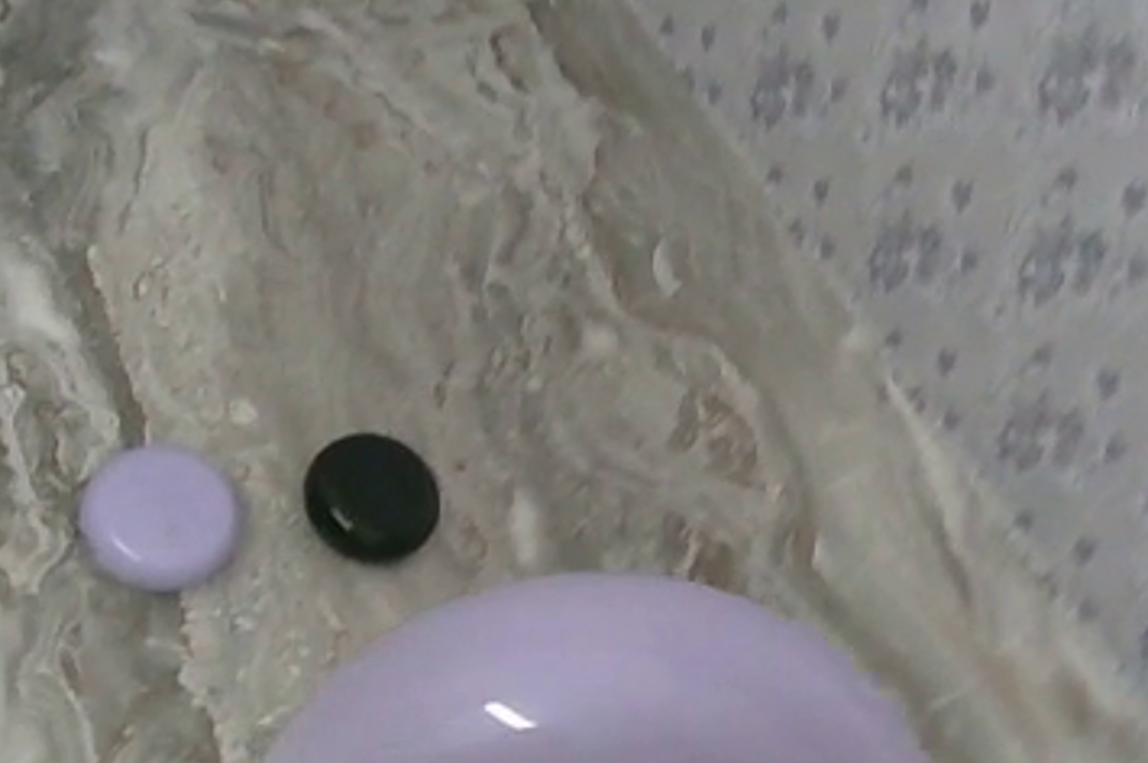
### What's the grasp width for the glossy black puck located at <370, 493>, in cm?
4.7 centimeters

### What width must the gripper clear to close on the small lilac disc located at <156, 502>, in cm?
4.9 centimeters

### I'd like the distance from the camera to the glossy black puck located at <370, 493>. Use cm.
44.3 centimeters

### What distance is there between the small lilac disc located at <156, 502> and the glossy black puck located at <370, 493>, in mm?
73 millimeters

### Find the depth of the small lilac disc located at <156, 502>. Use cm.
40.4 centimeters

